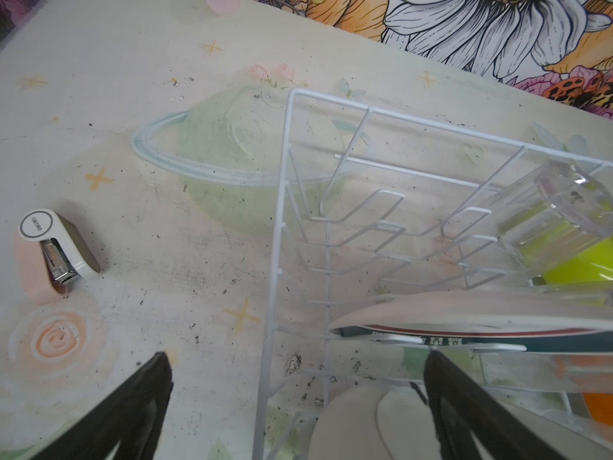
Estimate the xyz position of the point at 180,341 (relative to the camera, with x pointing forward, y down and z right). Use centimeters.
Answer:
(21.2, 8.5, -10.4)

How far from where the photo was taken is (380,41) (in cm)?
43.8

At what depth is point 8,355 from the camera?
184 mm

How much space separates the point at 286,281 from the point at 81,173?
0.219 meters

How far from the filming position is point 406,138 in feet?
1.161

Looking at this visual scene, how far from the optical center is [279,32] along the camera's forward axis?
0.375 m

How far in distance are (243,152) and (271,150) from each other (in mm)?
33

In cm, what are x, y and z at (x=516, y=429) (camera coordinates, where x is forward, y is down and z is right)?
(6.5, 4.4, 5.0)

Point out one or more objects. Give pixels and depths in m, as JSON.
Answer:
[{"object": "small white stapler", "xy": [55, 247], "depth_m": 0.196}]

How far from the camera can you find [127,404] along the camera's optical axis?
70mm

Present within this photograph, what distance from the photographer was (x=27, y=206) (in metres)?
0.220

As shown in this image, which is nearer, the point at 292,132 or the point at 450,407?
the point at 450,407

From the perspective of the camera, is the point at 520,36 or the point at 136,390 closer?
the point at 136,390

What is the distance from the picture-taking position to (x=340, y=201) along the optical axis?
0.295 meters

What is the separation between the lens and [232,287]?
0.775ft

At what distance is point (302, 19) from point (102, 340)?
0.464 metres

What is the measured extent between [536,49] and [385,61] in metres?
0.251

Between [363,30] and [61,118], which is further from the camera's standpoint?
[363,30]
